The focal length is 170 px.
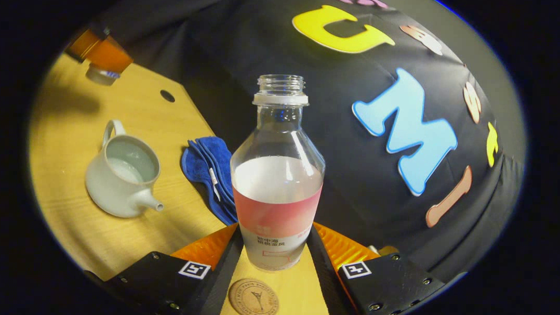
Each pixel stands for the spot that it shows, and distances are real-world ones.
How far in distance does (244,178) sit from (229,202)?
204 millimetres

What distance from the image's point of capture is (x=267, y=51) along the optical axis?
17.94 inches

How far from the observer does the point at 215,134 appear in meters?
0.50

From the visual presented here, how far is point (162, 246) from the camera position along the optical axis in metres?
0.12

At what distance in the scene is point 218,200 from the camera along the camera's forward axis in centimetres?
26.3

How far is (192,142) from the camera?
30.5cm

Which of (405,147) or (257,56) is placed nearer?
(405,147)

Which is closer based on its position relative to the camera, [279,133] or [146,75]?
[279,133]

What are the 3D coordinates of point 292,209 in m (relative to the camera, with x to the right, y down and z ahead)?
(0.007, 0.031, 0.082)

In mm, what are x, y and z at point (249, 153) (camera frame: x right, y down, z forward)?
(-16, -3, 86)

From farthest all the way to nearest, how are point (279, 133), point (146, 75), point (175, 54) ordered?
1. point (175, 54)
2. point (146, 75)
3. point (279, 133)

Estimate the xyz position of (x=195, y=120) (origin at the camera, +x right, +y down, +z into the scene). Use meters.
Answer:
(-0.269, -0.133, 0.469)

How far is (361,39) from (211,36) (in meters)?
0.61

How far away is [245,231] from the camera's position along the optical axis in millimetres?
103

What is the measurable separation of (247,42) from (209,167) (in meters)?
0.53

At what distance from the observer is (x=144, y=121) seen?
0.25 meters

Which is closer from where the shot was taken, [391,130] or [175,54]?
[391,130]

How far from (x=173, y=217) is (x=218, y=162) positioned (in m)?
0.15

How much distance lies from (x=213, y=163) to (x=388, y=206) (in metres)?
0.49

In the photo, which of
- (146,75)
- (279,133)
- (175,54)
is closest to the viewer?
(279,133)

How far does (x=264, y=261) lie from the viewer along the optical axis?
0.373ft

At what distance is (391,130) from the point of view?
407mm

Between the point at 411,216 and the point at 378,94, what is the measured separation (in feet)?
1.51
